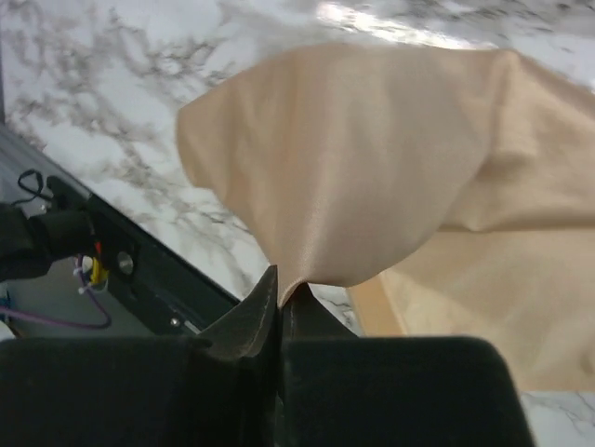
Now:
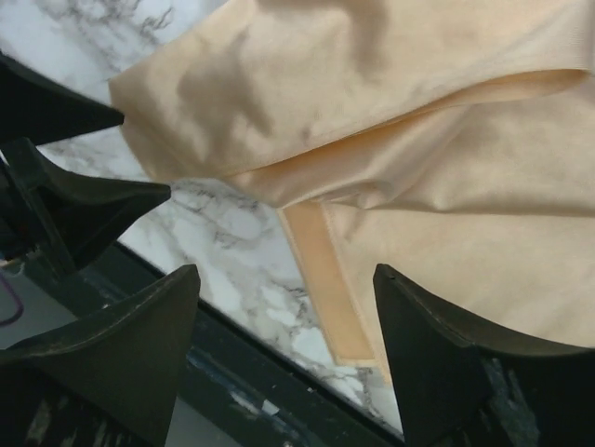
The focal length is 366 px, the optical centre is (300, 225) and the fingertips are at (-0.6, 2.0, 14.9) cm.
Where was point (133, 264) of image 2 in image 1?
[198, 281]
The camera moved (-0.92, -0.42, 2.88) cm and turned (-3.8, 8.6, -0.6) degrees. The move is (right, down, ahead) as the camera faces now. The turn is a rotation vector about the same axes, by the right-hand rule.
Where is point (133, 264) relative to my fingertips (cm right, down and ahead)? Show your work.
In image 1: (198, 281)
Lens distortion: small
Corrected for the turn = (198, 281) rotated by (3.8, -8.6, 0.6) degrees = (136, 257)
Disparity in y = 257 - 264 = -7 px, too small to triangulate
Depth by eye ≈ 36.4 cm
Right of the camera = (x - centre x) × depth / focal length = (133 - 300) × 36.4 / 366 = -16.6 cm
Down from the camera = (y - centre y) × depth / focal length = (264 - 225) × 36.4 / 366 = 3.9 cm
From the fingertips = (right, down, depth) - fingertips = (-16.6, 3.9, 36.4) - (-0.6, 2.0, 14.9) = (-16.0, 1.9, 21.5) cm
Between the fingers? no
